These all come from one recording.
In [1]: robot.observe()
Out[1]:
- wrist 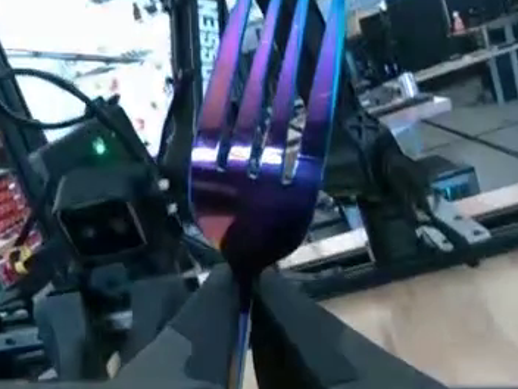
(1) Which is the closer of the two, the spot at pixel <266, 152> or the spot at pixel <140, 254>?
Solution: The spot at pixel <266, 152>
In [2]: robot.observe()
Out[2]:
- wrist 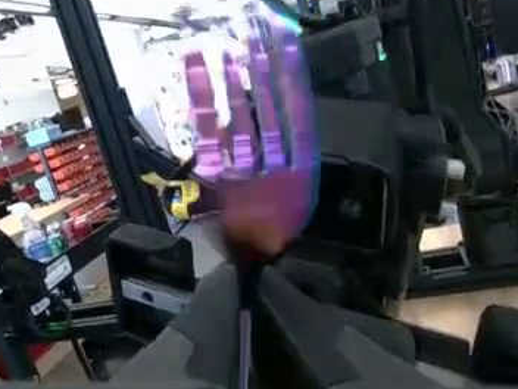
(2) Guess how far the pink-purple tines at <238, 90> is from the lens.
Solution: Roughly 87 mm
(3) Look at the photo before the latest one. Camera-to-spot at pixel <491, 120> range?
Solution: Roughly 4821 mm
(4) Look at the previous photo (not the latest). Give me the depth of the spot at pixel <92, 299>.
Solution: Roughly 268 mm
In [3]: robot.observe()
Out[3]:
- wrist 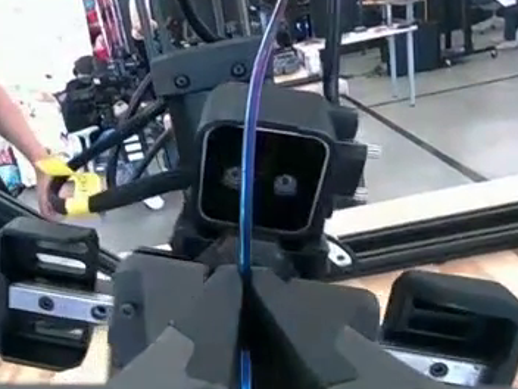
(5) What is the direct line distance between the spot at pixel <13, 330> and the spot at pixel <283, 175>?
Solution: Roughly 120 mm
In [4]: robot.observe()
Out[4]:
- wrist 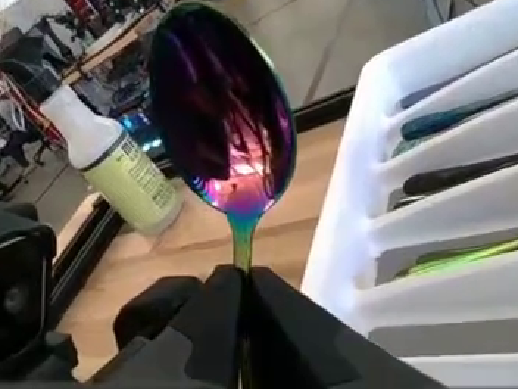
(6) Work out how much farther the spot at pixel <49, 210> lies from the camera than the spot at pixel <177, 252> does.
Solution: Roughly 3678 mm
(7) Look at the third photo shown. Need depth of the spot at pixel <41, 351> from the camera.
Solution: Roughly 179 mm
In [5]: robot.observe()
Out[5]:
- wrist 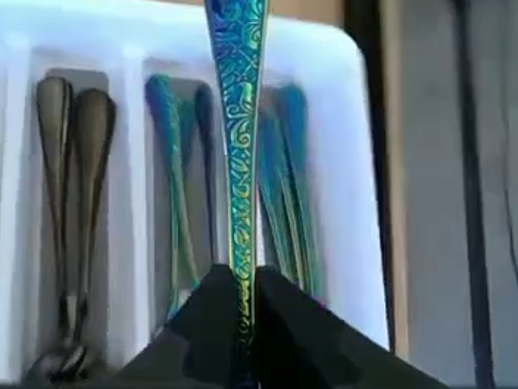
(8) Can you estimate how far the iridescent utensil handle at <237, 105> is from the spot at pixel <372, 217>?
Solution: Roughly 175 mm
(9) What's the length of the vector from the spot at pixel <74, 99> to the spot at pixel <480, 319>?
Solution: Roughly 1612 mm
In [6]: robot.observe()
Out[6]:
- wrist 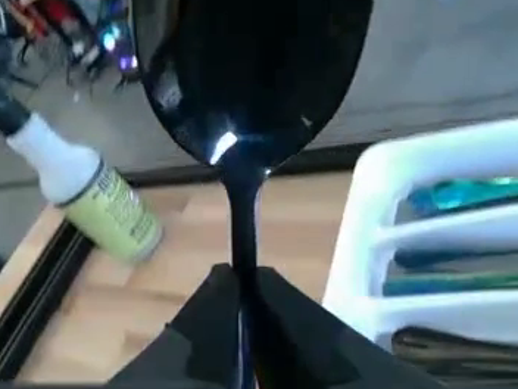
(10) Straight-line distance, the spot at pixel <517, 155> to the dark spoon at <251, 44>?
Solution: Roughly 304 mm
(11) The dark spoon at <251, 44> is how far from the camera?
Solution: Roughly 97 mm
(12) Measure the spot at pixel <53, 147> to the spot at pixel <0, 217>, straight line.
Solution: Roughly 3445 mm
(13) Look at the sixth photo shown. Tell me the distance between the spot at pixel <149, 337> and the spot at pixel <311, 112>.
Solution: Roughly 388 mm
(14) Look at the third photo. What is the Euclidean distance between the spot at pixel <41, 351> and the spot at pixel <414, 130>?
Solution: Roughly 4095 mm
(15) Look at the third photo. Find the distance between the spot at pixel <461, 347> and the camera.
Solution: Roughly 181 mm
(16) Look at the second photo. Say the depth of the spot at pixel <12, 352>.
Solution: Roughly 1490 mm
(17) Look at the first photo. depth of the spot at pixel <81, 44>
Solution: Roughly 4377 mm
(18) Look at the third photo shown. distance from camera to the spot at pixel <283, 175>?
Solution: Roughly 177 mm
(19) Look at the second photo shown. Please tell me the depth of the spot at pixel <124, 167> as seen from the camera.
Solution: Roughly 544 mm
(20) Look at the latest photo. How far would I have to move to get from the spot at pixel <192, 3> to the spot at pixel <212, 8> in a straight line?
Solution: Roughly 4 mm
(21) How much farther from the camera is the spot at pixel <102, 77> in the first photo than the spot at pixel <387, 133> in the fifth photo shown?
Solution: 4152 mm
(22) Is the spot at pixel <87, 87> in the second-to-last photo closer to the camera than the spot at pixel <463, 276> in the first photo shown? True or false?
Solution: True
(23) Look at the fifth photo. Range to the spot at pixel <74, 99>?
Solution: Roughly 257 mm
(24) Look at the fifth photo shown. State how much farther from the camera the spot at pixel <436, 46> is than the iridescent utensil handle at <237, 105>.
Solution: Roughly 1629 mm
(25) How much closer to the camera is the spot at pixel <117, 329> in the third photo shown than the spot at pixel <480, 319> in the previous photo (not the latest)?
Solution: 1433 mm
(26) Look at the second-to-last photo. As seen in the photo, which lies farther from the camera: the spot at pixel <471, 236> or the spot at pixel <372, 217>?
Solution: The spot at pixel <471, 236>
